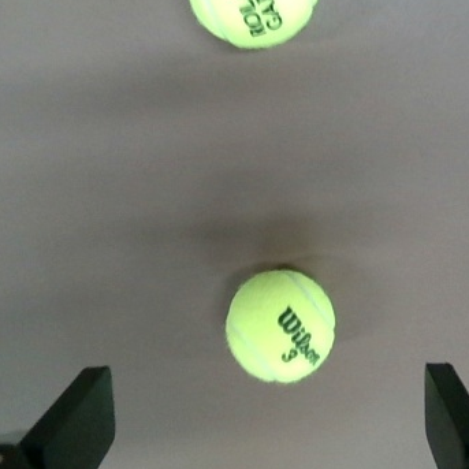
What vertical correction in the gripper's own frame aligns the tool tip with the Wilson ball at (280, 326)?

down: 1.5 inches

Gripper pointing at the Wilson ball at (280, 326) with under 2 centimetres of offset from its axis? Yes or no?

no

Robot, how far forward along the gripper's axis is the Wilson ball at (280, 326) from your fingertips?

5.2 inches

